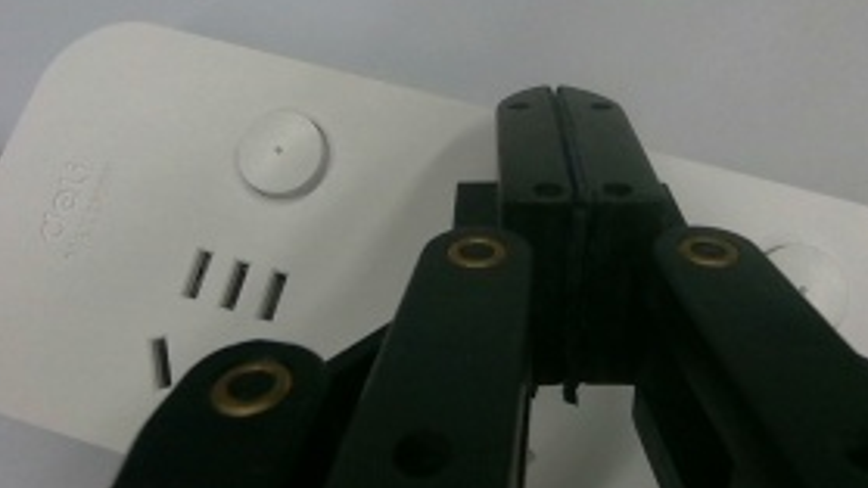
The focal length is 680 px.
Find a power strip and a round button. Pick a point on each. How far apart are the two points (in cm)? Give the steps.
Power strip: pixel (216, 203), depth ≈ 10.9 cm
Round button: pixel (281, 147), depth ≈ 10.9 cm
Gap in the image plane ≈ 1.4 cm
Depth gap = 10.9 - 10.9 = 0.0 cm
Total distance = √(gap in the image plane² + depth gap²) = √(1.4² + 0.0²) = 1.4 cm
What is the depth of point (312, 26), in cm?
15.3
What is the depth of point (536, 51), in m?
0.150
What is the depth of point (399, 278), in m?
0.106
